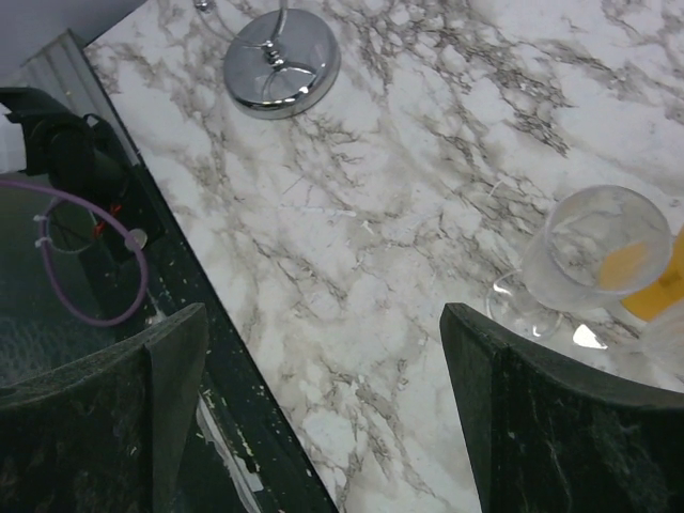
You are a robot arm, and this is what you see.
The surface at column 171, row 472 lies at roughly eleven centimetres from the camera.
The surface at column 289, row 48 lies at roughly fifty centimetres from the camera.
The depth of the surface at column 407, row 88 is forty-seven centimetres.
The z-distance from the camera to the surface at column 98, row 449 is eight centimetres.
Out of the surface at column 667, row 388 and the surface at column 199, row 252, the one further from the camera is the surface at column 199, row 252.
